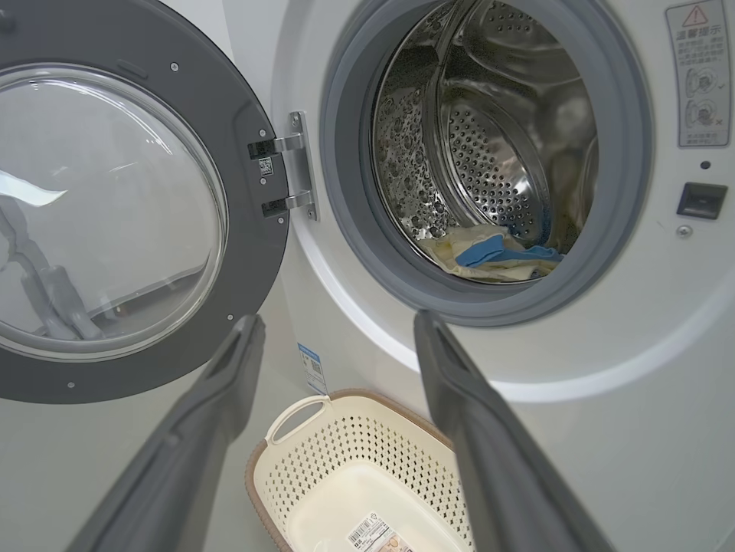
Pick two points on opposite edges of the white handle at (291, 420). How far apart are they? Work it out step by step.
Physical span ≈ 10.1 cm
Endpoints: (266, 440), (324, 395)
Apparent span = √((324 − 266)² + (440 − 395)²) = 73 px
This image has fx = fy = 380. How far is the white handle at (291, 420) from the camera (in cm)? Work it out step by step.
Depth = focal length × physical span / apparent span = 380 × 10.1 / 73 = 52.6 cm
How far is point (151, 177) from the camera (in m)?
0.392
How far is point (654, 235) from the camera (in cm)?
25.3
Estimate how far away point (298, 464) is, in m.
0.552
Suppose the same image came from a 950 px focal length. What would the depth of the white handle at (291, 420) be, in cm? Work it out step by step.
Depth = focal length × physical span / apparent span = 950 × 10.1 / 73 = 131.4 cm
